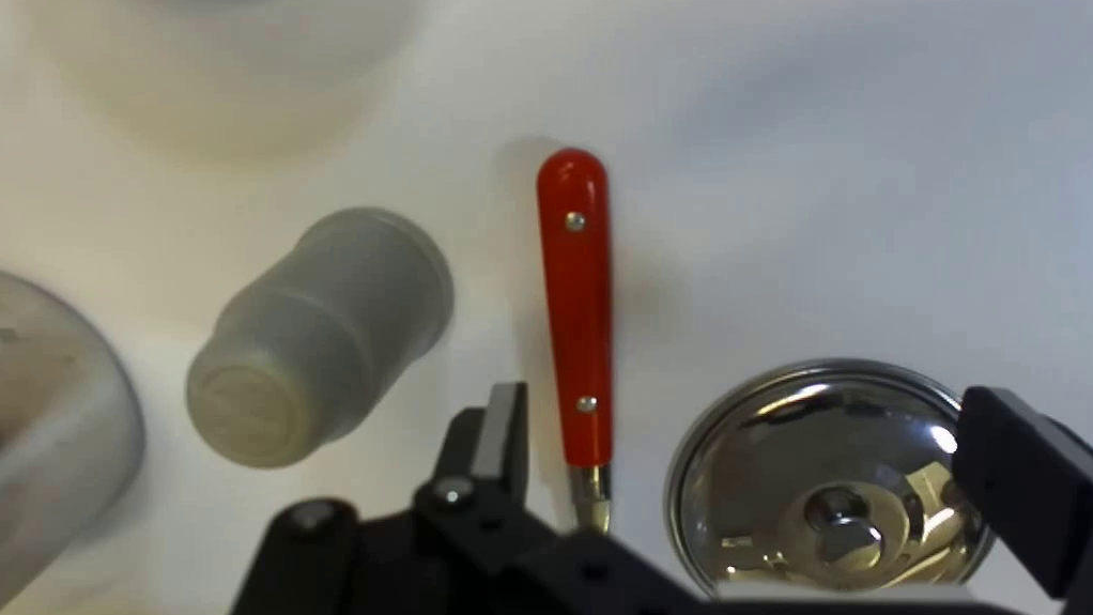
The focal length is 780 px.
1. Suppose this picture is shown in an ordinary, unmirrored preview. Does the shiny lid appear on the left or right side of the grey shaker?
right
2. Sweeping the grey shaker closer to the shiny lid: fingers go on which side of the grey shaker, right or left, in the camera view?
left
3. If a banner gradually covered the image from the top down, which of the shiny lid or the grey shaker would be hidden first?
the grey shaker
